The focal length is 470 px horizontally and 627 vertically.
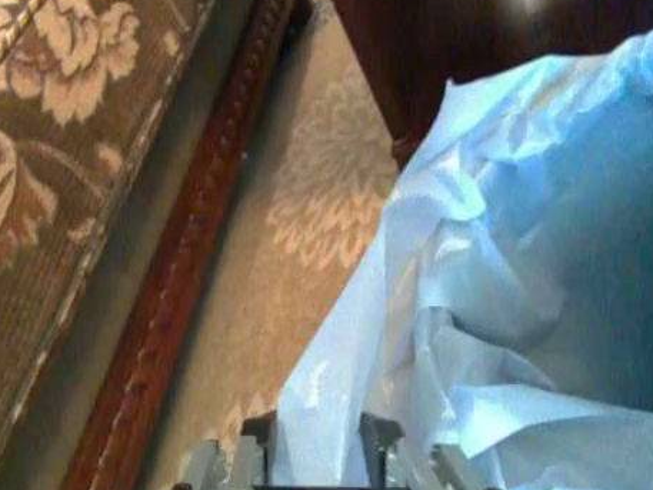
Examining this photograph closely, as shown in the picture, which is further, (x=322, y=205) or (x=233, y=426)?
(x=322, y=205)

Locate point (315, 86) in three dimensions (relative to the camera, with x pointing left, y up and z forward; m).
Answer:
(0.027, 0.264, 1.058)

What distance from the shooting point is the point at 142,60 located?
24.54 inches

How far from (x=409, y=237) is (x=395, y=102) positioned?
41.7 centimetres

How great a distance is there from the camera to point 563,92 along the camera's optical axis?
0.876 feet

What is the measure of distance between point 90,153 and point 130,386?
24.0cm

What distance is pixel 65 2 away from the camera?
56.6 centimetres

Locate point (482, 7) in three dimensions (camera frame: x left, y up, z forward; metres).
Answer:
(-0.171, 0.196, 0.539)

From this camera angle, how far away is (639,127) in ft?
0.839

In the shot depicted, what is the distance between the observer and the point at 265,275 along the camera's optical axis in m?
0.807

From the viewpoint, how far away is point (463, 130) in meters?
0.277

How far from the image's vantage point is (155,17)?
2.162 ft

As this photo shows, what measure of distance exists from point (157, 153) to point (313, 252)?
0.277 meters

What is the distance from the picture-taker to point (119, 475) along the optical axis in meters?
0.582

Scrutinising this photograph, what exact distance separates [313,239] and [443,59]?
12.07 inches

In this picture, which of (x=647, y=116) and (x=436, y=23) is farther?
(x=436, y=23)

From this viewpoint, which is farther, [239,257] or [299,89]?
[299,89]
